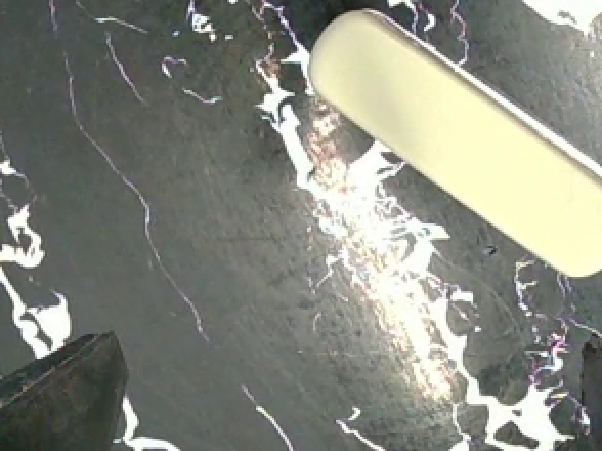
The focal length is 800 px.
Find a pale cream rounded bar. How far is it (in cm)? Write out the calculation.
Pixel: (480, 146)
Endpoints: (440, 185), (502, 98)
Size in pixels = √((502 − 440)² + (185 − 98)²) = 107 px
Physical size ≈ 3.0 cm
Distance = focal length × physical size / size in pixels = 800 × 3.0 / 107 = 22.4 cm
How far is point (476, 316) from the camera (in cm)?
29.2
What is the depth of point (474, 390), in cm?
30.2
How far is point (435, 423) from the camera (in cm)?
30.8
